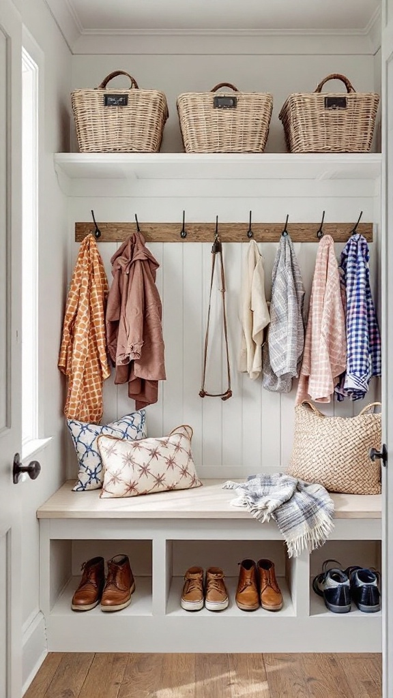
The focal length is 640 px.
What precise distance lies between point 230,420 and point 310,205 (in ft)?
3.55

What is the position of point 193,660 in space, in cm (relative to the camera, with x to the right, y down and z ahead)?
(-1, 118, 242)

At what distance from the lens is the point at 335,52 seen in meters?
2.98

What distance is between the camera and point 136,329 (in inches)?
109

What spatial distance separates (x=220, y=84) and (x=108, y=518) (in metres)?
1.88

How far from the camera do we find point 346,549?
9.83 ft

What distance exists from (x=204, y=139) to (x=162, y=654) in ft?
6.84

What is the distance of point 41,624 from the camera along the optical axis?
7.95ft

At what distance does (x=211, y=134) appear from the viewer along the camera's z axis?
8.77 ft

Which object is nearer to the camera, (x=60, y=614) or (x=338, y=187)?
(x=60, y=614)

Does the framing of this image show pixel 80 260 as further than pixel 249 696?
Yes

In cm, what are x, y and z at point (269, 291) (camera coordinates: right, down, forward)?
(34, -27, 299)

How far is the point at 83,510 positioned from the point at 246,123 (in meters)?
1.71

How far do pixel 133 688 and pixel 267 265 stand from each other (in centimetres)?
185

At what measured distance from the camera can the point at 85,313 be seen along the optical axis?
111 inches

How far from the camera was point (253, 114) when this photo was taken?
8.69 ft

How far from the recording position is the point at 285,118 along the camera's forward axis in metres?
2.83

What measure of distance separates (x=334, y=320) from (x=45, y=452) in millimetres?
1366

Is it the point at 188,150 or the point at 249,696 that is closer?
the point at 249,696

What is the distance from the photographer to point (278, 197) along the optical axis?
9.82ft

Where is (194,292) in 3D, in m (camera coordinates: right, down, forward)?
(-0.01, -0.27, 3.01)
